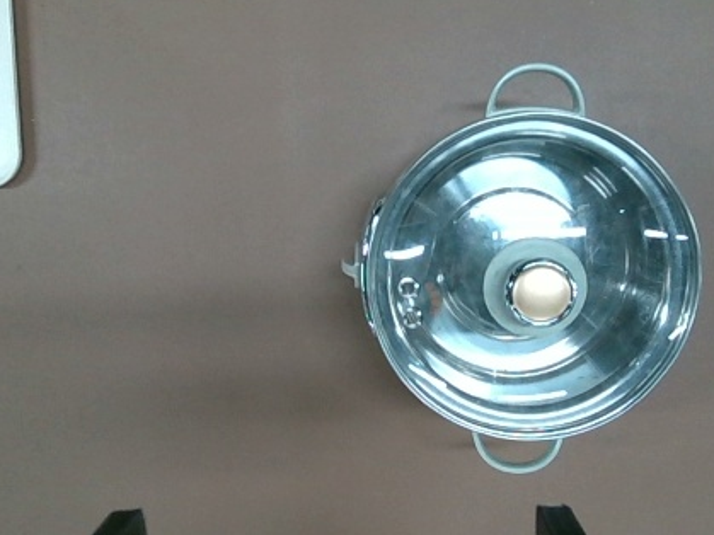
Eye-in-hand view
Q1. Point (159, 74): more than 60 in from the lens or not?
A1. Nope

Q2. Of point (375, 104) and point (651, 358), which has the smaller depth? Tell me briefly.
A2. point (651, 358)

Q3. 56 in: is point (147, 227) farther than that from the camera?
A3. Nope

